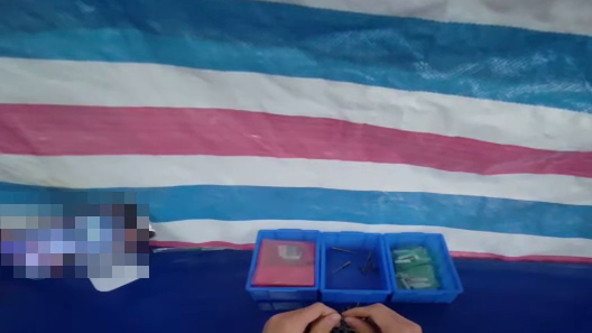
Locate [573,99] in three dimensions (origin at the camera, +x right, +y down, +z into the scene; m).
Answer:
(0.286, -0.091, 0.377)

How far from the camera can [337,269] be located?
511 millimetres

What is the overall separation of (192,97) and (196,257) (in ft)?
0.996

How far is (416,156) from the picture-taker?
46.3 cm

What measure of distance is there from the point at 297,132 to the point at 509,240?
1.287ft

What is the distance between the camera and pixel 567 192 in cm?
46.4

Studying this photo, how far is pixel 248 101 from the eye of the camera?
0.459 metres

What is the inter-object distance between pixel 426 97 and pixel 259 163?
0.229 m

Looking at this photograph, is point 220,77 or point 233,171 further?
point 233,171

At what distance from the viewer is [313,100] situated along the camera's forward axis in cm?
44.5

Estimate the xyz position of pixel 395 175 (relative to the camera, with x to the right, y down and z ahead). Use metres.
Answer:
(0.138, 0.015, 0.496)

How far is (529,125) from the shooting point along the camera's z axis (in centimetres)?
39.1

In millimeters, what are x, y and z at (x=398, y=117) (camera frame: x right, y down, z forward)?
(117, -70, 428)

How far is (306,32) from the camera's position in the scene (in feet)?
1.310

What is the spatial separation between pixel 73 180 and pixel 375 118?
1.301 feet

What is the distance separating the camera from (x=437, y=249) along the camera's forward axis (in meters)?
0.508

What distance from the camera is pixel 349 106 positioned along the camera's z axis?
0.437m

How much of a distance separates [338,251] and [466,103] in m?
0.315

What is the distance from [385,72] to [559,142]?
218 mm

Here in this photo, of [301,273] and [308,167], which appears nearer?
[301,273]
